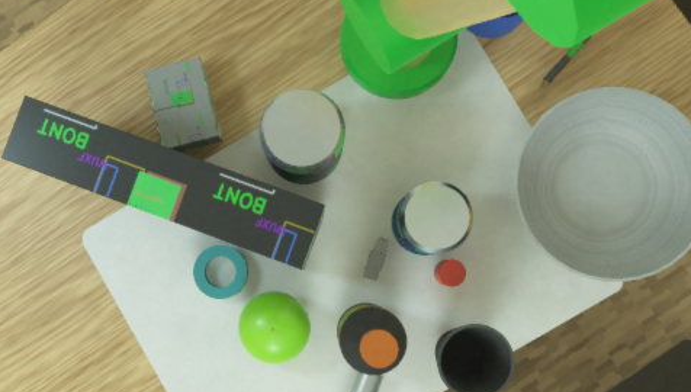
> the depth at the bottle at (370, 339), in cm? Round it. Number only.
85
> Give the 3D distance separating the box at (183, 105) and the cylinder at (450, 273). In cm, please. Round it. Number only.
31
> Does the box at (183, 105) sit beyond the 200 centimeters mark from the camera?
no
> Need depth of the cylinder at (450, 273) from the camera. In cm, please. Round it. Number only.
104
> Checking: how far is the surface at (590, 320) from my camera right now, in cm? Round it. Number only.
192
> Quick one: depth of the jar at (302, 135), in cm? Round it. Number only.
94
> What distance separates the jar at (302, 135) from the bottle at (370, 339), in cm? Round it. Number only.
20
